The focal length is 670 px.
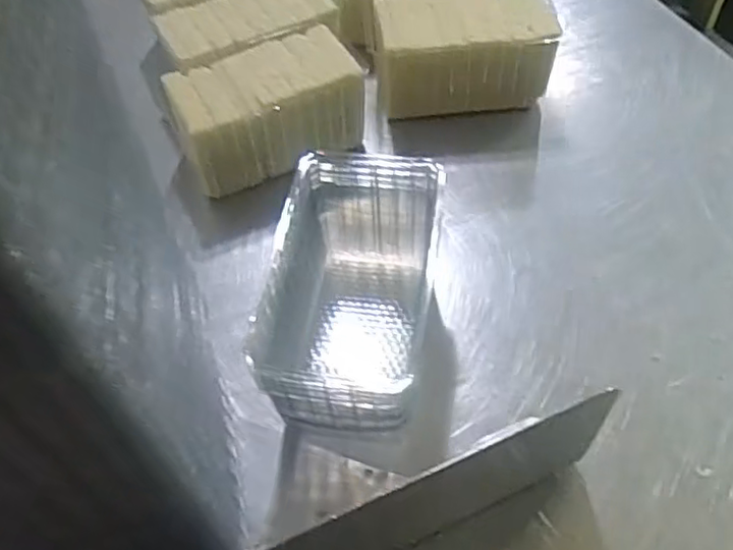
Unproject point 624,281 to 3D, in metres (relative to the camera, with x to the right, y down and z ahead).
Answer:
(0.243, 0.006, 0.633)

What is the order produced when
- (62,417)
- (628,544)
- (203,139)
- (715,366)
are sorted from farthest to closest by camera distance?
1. (203,139)
2. (715,366)
3. (628,544)
4. (62,417)

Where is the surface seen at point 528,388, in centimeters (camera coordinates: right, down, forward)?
(13.6, 9.5, 56.4)

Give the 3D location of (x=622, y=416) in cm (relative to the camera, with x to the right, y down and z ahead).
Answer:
(20.7, 11.4, 54.5)

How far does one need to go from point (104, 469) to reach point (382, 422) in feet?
0.783

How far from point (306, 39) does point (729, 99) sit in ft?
1.572

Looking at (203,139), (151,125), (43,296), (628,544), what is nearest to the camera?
(43,296)

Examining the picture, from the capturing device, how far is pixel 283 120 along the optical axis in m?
0.667

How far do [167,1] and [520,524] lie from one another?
64.7 centimetres

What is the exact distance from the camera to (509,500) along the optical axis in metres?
0.504

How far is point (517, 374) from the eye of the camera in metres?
0.572

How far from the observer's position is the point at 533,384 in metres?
0.567

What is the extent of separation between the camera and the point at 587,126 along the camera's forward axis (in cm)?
75.4

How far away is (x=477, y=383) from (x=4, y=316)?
0.424 m

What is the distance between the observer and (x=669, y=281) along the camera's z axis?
2.059 ft

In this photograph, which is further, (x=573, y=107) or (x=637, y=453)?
(x=573, y=107)

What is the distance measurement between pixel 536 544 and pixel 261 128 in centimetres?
44.5

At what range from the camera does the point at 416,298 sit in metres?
0.611

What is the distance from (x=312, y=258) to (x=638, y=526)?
332 millimetres

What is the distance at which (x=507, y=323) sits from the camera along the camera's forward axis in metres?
0.603

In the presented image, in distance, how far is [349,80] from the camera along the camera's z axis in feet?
2.201

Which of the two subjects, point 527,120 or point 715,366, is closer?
point 715,366

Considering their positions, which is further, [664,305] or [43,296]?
[664,305]
